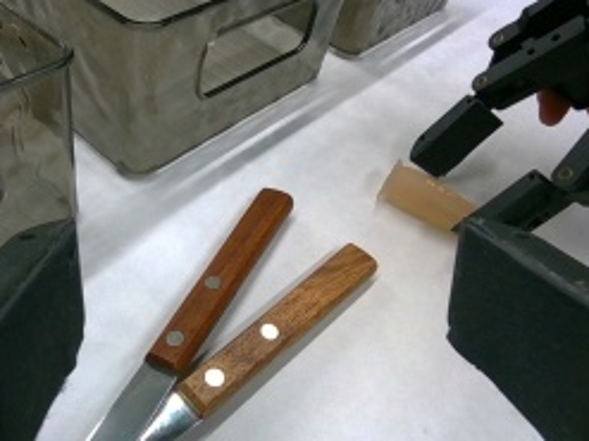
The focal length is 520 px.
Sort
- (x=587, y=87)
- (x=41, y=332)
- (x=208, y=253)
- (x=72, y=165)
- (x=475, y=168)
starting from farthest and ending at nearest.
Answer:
(x=475, y=168) > (x=587, y=87) > (x=208, y=253) > (x=72, y=165) > (x=41, y=332)

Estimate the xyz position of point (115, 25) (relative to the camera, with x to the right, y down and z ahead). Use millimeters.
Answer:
(-63, -69, 175)

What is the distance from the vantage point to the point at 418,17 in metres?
0.394

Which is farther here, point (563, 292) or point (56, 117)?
point (56, 117)

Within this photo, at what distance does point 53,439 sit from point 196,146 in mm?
145

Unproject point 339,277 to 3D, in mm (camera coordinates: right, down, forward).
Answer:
(17, 22, 206)

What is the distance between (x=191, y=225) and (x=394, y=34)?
0.774 feet

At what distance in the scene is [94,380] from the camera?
0.537ft

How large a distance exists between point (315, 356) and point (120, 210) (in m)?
0.100

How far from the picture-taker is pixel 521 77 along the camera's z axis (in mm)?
242

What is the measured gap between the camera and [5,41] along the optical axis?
0.172m

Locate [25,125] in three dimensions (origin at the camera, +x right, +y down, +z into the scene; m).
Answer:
(-0.083, -0.029, 0.150)

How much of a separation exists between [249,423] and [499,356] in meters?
0.102

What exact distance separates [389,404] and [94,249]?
12.4 cm

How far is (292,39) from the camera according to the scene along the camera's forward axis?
0.313m

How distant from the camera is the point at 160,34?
0.587 ft

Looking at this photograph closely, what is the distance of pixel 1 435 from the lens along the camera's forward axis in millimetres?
64

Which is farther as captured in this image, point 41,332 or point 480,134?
point 480,134

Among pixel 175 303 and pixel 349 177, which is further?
pixel 349 177

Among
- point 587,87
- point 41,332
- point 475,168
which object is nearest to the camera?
point 41,332

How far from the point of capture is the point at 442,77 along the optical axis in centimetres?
35.7

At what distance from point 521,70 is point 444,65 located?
13.5cm

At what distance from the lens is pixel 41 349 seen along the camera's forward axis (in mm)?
75
